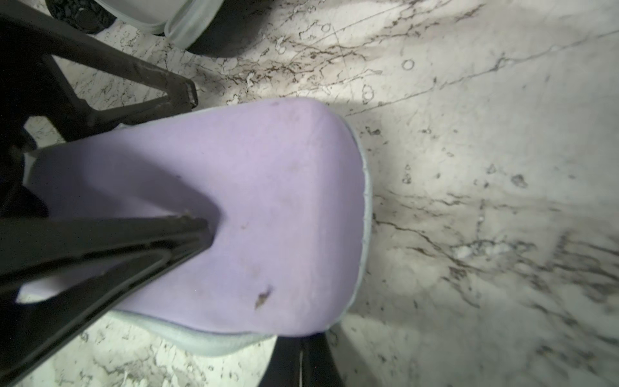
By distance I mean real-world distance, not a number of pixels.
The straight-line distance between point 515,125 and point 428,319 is 0.081 meters.
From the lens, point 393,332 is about 0.088 meters away.
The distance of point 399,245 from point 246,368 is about 0.092 meters.
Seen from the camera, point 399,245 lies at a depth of 0.094 meters.
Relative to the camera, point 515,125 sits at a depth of 0.089 meters.
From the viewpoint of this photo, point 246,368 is 0.106 meters away.
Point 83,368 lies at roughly 0.145 meters from the camera.
